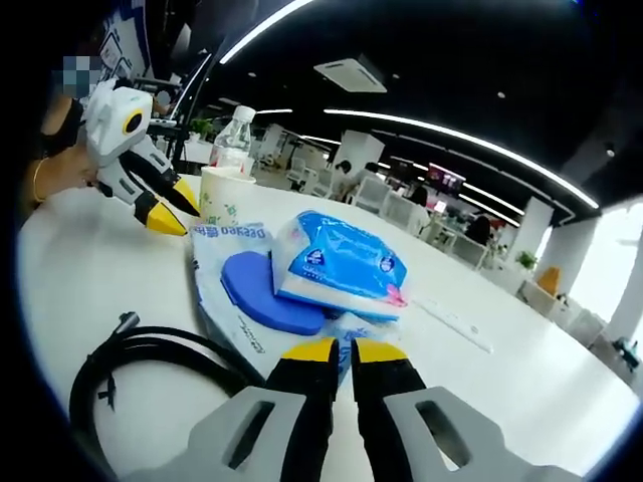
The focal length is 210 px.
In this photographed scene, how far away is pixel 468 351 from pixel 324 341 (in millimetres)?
213

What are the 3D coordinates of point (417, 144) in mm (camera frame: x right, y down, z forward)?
(1908, -2585, 4807)

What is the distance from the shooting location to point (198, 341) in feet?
0.288

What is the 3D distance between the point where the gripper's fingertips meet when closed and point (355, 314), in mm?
53

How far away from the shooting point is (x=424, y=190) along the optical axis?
9.250 feet

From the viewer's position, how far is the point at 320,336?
0.490ft

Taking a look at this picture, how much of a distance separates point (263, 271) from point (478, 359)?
269 millimetres

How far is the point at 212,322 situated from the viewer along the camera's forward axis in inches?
4.20

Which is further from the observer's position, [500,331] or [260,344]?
[500,331]

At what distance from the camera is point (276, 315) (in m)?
0.140

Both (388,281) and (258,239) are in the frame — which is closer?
(388,281)

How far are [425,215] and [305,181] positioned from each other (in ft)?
8.157

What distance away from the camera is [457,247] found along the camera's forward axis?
2.360 m

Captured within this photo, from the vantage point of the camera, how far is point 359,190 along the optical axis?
2986 mm

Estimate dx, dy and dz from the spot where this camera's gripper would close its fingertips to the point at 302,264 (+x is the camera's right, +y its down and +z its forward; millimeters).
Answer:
(-41, -41, 28)

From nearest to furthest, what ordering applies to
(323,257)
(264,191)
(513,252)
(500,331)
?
(323,257) → (500,331) → (264,191) → (513,252)

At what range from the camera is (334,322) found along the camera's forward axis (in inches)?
6.47

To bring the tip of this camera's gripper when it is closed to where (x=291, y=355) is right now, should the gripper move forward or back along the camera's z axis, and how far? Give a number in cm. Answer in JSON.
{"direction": "back", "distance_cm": 4.1}

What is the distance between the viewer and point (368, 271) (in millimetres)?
193

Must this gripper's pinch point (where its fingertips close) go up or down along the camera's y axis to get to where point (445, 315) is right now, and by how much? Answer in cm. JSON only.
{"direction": "down", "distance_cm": 5.1}

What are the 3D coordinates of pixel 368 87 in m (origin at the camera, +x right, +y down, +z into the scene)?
(0.464, -2.880, 3.123)

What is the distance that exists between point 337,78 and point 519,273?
14.948ft

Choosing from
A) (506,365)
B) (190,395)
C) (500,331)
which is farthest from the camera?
(500,331)

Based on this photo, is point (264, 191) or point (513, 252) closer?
point (264, 191)

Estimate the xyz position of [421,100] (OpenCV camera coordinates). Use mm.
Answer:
(1416, -2601, 3024)

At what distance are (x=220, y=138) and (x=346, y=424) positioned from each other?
0.350 meters

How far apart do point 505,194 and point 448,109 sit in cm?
274.0
